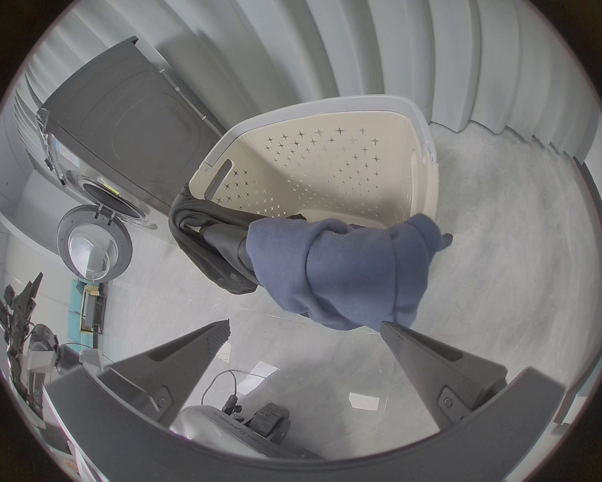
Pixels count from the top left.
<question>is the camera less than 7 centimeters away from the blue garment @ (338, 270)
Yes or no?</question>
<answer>no</answer>
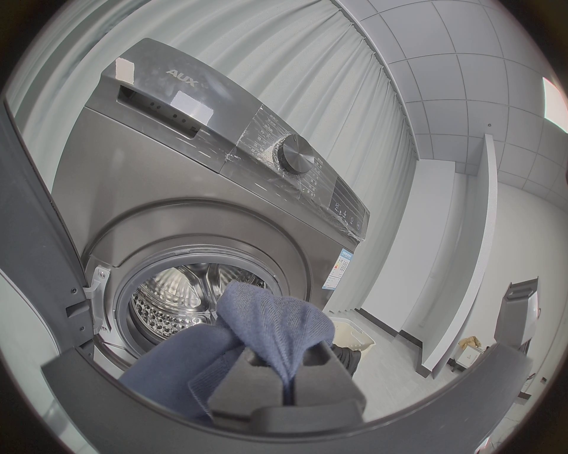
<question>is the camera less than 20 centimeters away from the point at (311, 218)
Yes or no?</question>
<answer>no</answer>
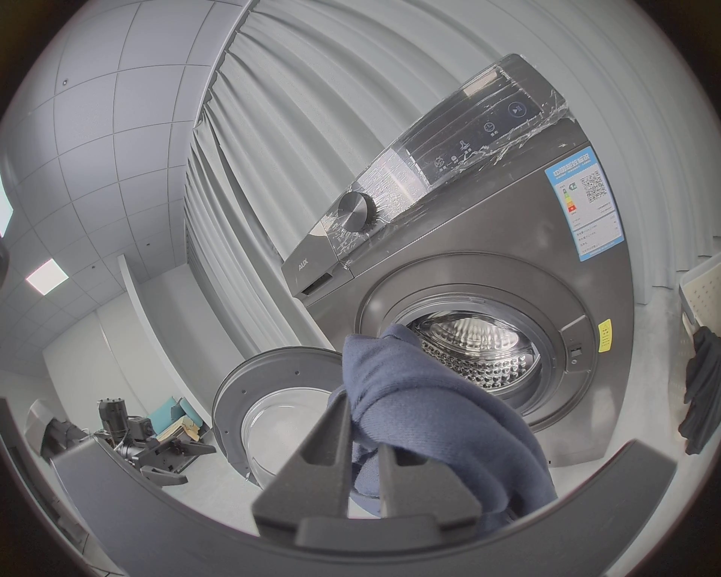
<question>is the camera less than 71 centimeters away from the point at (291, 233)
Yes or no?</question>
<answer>no</answer>
